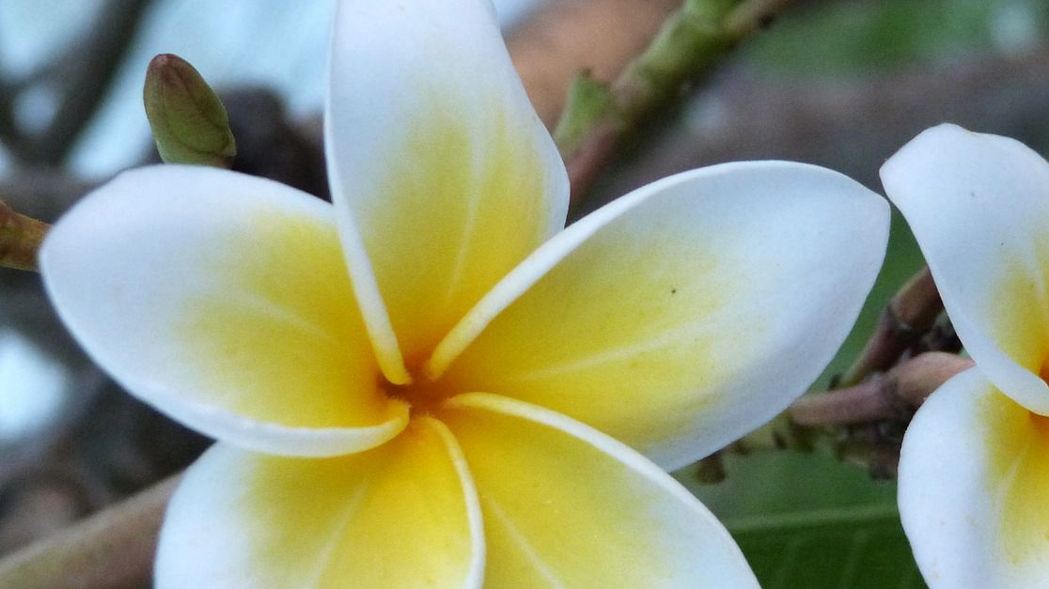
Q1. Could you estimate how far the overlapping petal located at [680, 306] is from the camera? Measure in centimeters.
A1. From the lens, the overlapping petal located at [680, 306] is about 19.0 centimeters away.

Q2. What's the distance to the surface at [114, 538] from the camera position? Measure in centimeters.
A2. Along the camera's viewing axis, the surface at [114, 538] is 21.6 centimeters out.

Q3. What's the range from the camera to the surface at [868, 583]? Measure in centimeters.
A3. The distance between the lens and the surface at [868, 583] is 26.5 centimeters.

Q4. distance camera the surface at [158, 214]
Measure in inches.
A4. The range from the camera to the surface at [158, 214] is 6.9 inches.

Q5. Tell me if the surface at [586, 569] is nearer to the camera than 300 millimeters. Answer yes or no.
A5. yes

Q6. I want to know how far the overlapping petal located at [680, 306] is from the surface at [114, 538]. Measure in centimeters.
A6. A string stretched from the overlapping petal located at [680, 306] to the surface at [114, 538] would measure 6.5 centimeters.

